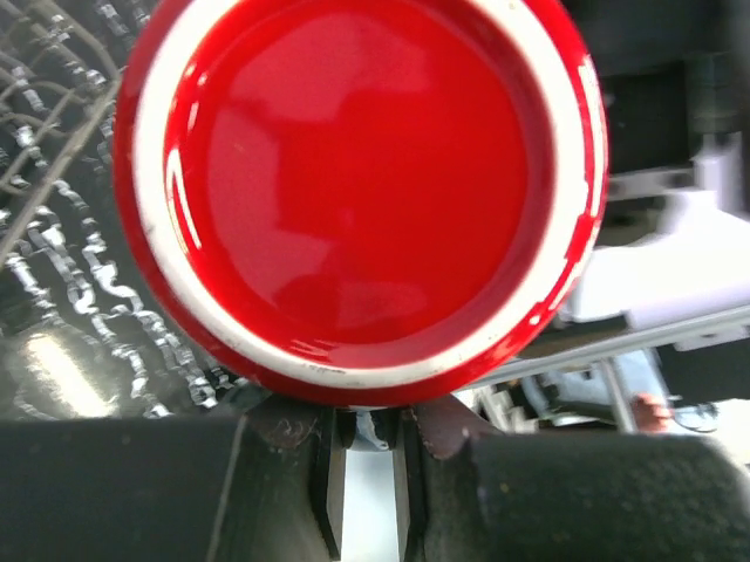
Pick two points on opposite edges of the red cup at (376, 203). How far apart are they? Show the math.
Actual size ~ 8.1 cm
Edge pixels: (118, 203), (602, 203)
Size in pixels = 602 - 118 = 484 px
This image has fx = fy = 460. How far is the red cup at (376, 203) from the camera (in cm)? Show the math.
Depth = focal length * actual size / size in pixels = 460 * 8.1 / 484 = 7.7 cm
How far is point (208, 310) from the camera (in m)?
0.08
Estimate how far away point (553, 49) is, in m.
0.07
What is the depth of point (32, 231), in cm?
45.2
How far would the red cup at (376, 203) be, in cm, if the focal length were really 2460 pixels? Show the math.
Depth = focal length * actual size / size in pixels = 2460 * 8.1 / 484 = 41.2 cm
